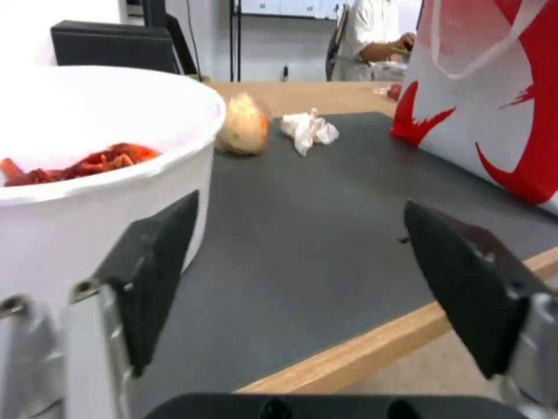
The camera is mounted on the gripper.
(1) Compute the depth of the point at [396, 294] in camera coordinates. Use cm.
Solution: roughly 24 centimetres
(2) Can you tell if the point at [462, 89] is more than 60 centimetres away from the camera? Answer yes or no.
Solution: no
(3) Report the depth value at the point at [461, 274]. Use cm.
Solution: roughly 9 centimetres
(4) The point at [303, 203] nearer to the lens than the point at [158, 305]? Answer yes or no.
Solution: no
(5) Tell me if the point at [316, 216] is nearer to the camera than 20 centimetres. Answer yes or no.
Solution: no
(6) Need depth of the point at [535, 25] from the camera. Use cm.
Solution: roughly 31 centimetres
